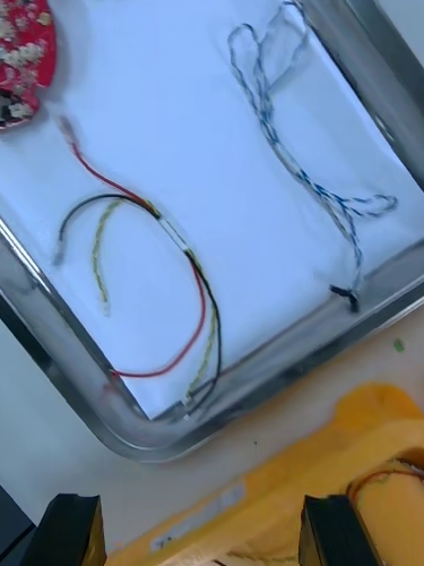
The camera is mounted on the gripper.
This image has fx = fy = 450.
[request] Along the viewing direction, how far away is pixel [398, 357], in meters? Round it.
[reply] About 0.27 meters.
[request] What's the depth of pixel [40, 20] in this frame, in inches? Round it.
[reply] About 9 inches.
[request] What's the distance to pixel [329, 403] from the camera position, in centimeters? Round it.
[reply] About 28 centimeters.
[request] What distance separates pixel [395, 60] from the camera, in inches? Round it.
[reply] About 8 inches.
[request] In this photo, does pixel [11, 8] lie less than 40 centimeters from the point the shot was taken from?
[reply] Yes.
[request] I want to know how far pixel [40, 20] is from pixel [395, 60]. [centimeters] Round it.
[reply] About 19 centimeters.
